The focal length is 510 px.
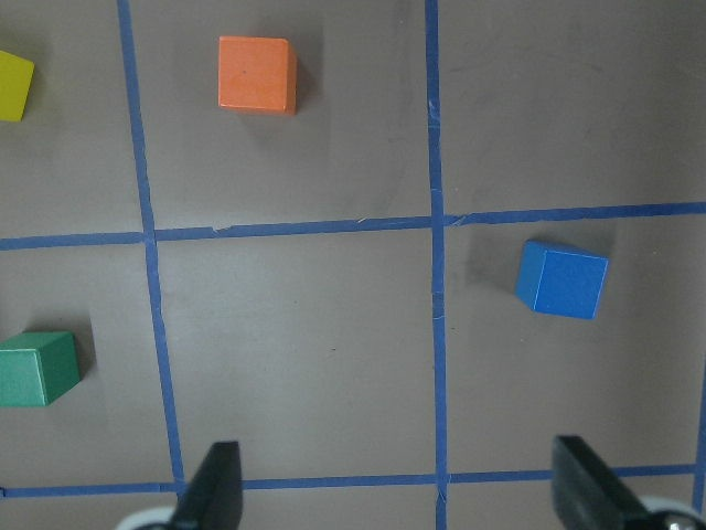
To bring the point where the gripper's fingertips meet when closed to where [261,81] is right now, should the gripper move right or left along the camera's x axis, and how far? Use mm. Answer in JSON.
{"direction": "left", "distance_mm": 78}

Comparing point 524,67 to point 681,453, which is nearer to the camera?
point 524,67

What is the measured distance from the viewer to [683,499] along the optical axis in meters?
0.473

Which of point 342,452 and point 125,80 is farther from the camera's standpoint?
point 342,452

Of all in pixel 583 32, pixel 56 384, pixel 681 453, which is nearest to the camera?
pixel 583 32

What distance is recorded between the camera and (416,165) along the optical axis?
0.423m

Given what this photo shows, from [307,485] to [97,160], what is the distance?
342mm

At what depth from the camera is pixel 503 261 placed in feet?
1.432

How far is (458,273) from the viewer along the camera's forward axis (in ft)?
1.441

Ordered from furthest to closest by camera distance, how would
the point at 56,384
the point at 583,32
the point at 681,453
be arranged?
the point at 681,453, the point at 56,384, the point at 583,32

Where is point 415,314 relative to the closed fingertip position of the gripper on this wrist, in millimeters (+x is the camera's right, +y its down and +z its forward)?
(40, -15, 287)

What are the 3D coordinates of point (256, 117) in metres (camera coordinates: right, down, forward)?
(-0.081, -0.120, 0.419)

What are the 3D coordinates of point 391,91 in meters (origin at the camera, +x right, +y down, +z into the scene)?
(0.029, -0.140, 0.413)

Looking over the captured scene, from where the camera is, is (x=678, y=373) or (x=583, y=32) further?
(x=678, y=373)

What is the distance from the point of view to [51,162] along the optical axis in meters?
0.429

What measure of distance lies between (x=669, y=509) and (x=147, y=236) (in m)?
0.535

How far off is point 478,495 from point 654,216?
0.292m

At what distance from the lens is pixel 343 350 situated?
45.4 centimetres

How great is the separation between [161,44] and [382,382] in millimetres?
337

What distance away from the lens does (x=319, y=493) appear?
1.575ft

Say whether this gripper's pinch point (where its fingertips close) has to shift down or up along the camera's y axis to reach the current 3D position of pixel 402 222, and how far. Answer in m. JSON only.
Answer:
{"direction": "up", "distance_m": 0.094}

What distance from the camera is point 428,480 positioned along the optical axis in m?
0.476

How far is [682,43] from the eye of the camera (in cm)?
40.1

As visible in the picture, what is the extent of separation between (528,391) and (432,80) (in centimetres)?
28.1

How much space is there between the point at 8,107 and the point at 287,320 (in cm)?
27.9

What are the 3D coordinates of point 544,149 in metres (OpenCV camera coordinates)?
(0.154, -0.094, 0.419)

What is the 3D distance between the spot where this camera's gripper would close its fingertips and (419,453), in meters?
0.334
